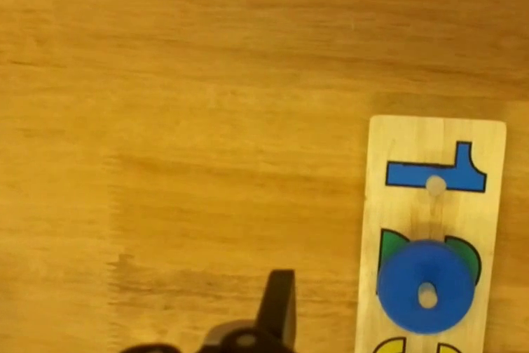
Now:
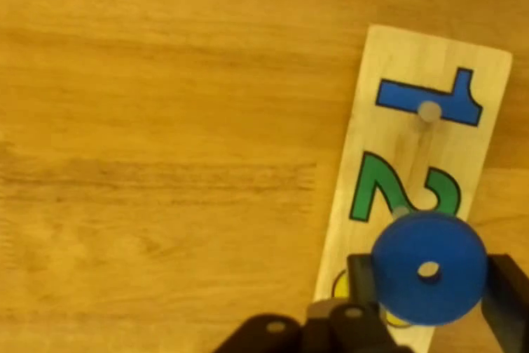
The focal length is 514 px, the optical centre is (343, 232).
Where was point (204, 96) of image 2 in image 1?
[306, 219]
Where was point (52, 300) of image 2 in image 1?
out of view
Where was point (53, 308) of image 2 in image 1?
out of view
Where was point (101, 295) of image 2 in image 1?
out of view
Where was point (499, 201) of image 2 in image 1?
out of view
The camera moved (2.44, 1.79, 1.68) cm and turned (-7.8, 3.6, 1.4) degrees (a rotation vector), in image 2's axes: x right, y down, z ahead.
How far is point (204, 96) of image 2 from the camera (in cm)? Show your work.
Same point in image 1: (306, 219)
Lens distortion: small
With the camera's turn undone = (306, 219) rotated by (7.8, -3.6, -1.4) degrees = (271, 149)
Parallax in x = 271 − 204 = 67 px
Pixels from centre = 271 − 343 = -72 px
Depth = (focal length × move right − pixels from centre × move ahead) / parallax = (514 × 2.44 − (-72) × 1.68) / 67 = (1254.16 − (-120.96)) / 67 = 1375.12 / 67 = 20.5 cm
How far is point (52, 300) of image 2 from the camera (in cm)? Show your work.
Same point in image 1: out of view, so can't triangulate
Depth ≈ 23.3 cm
